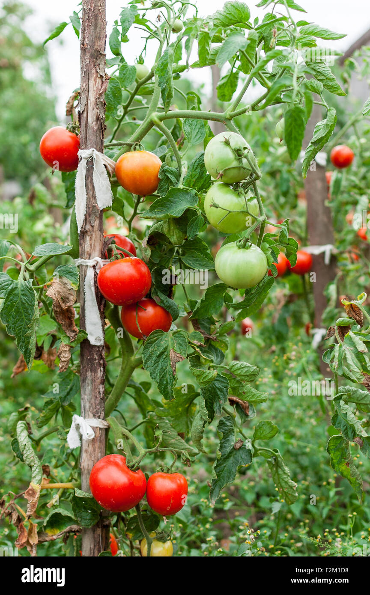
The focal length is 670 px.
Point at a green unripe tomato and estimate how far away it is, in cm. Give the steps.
Position in the image: (240, 265)
Endpoints: (215, 261), (266, 269)
Apparent size = √((266 - 215)² + (269 - 261)²) = 52 px
True size ≈ 6.2 cm
Distance from the camera = focal length · true size / apparent size = 670 · 6.2 / 52 = 79.9 cm
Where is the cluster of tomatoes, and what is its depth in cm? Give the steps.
Position in the image: (232, 209)
Endpoints: (223, 133), (242, 288)
Apparent size = √((242 - 223)² + (288 - 133)²) = 156 px
True size ≈ 18.3 cm
Distance from the camera = focal length · true size / apparent size = 670 · 18.3 / 156 = 78.6 cm
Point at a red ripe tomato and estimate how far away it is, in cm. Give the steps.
Position in the image: (116, 483)
Endpoints: (96, 463), (135, 505)
Apparent size = √((135 - 96)² + (505 - 463)²) = 57 px
True size ≈ 7.3 cm
Distance from the camera = focal length · true size / apparent size = 670 · 7.3 / 57 = 85.8 cm
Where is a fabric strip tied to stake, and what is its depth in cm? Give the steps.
Position in the image: (91, 301)
Endpoints: (90, 260), (95, 344)
Apparent size = √((95 - 90)² + (344 - 260)²) = 84 px
True size ≈ 11.4 cm
Distance from the camera = focal length · true size / apparent size = 670 · 11.4 / 84 = 90.9 cm
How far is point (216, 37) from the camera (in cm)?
82.2
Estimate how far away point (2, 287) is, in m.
0.836
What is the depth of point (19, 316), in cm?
83.5
